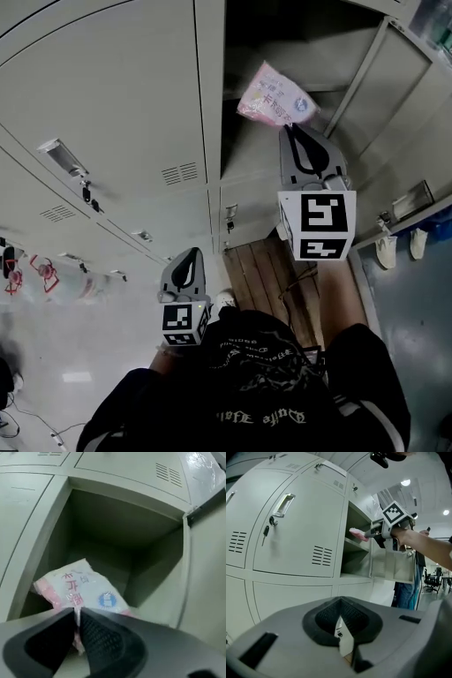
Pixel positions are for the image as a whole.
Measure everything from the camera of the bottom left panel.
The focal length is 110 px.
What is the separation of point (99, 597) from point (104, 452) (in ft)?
1.005

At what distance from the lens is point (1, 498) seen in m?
0.127

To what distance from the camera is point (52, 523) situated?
16.5 cm

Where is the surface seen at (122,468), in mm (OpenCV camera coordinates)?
(33, -196, 194)

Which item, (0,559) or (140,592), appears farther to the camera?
(140,592)

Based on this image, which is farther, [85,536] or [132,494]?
[85,536]

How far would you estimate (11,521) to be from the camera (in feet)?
0.424

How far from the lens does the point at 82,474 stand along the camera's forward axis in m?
0.171

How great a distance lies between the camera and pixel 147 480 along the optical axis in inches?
7.92

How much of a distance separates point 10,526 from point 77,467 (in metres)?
0.178

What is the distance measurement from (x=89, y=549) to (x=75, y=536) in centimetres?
9.9

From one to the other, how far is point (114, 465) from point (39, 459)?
17.8 centimetres

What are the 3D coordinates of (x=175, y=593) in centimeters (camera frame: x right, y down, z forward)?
(14.1, 6.3, 25.3)

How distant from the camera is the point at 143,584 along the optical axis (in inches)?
16.56

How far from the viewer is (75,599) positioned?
126mm

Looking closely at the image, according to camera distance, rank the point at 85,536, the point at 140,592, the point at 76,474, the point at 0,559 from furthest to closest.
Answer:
the point at 85,536 → the point at 140,592 → the point at 76,474 → the point at 0,559

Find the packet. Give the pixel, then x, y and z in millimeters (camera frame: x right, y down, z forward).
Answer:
(81, 587), at (-38, 29, 135)

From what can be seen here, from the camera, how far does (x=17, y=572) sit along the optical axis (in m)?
0.125
